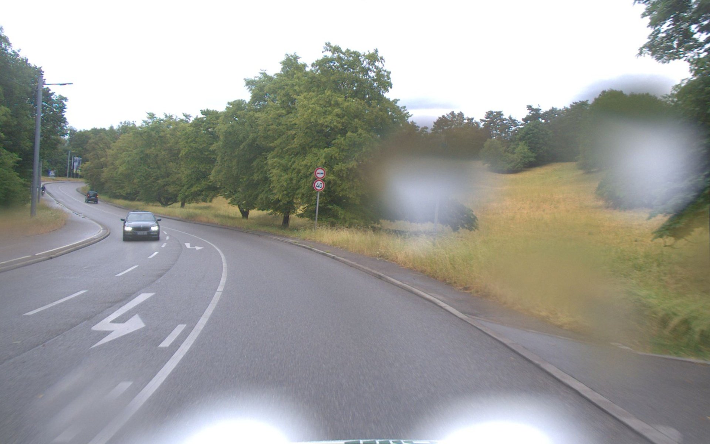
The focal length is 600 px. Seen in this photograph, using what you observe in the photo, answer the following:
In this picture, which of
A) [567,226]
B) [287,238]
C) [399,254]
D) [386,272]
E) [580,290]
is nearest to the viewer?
[580,290]

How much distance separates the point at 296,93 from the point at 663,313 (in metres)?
38.3

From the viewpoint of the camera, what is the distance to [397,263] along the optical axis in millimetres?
17998

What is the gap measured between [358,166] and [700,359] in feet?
104

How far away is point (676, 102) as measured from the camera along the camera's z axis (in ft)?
50.3

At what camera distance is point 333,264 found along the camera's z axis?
59.4 feet

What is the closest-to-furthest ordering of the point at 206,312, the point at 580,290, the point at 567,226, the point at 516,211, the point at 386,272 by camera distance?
1. the point at 206,312
2. the point at 580,290
3. the point at 386,272
4. the point at 567,226
5. the point at 516,211

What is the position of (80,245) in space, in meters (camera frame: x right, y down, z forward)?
(-12.38, 1.14, 26.35)

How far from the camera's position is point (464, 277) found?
43.5 ft

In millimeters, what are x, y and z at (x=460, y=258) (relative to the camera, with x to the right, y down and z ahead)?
(2374, 907, 14181)

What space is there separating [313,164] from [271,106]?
8404mm

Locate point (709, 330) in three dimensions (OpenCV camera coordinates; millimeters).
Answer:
(4363, 1338, 7483)

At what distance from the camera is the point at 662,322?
803 cm

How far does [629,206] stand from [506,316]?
29.5 ft

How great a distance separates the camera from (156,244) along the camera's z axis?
2917cm

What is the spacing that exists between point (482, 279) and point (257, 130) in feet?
113

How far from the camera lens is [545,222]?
5049 centimetres

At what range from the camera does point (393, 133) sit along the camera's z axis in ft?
121

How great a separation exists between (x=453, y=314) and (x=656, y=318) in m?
2.94

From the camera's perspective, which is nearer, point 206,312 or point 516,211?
point 206,312

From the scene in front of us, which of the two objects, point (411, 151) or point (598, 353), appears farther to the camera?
point (411, 151)

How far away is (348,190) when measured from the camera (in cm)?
3432

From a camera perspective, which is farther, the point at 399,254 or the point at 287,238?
the point at 287,238
